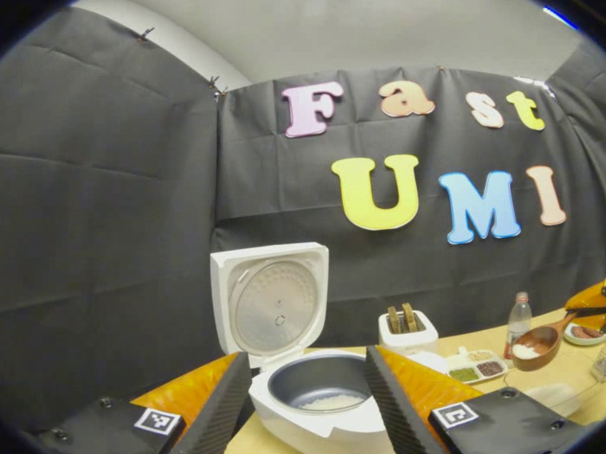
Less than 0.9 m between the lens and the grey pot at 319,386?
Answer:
yes
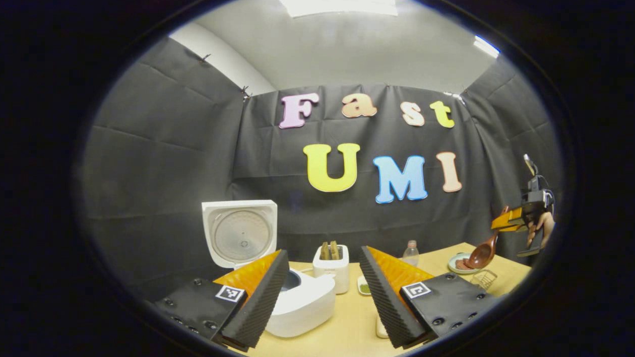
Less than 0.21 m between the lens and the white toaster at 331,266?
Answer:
no
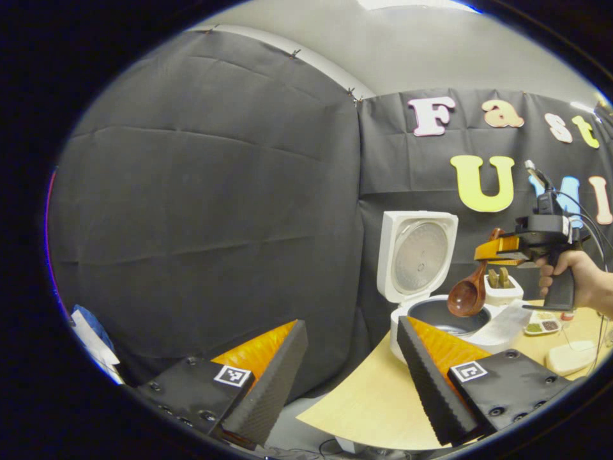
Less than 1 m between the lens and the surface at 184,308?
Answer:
yes
